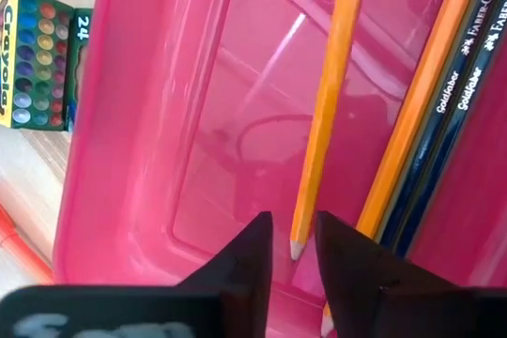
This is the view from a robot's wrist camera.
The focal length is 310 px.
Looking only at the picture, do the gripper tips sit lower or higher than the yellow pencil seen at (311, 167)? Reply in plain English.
In the picture, the gripper tips appear lower than the yellow pencil seen at (311, 167).
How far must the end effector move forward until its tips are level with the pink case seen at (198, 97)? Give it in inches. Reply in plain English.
Moving straight along its axis, the tool tip reaches the level of the pink case seen at (198, 97) after 2.1 in.
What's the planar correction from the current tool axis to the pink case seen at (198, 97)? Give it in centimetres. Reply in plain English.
To center the pink case seen at (198, 97) on the tool axis, the gripper moves 4.2 cm to the left and 3.7 cm up.
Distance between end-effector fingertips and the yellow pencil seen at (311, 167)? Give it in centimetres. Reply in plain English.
The Euclidean distance from the gripper fingertips to the yellow pencil seen at (311, 167) is 2.3 cm.
